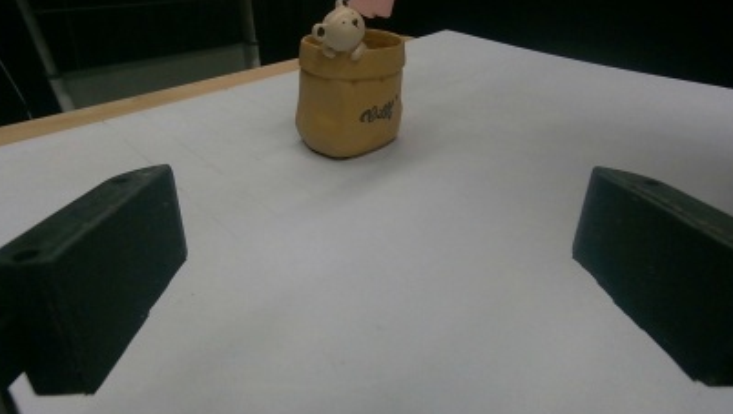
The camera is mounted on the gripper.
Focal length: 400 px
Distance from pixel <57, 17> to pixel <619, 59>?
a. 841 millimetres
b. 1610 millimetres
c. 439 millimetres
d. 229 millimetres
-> b
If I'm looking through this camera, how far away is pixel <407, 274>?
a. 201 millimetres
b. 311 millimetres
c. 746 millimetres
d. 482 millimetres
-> a
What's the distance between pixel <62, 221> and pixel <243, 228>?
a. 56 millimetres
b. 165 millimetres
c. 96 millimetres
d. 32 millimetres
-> b
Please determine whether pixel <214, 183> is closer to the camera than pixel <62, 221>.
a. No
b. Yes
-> a
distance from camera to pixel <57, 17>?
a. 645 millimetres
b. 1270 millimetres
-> b
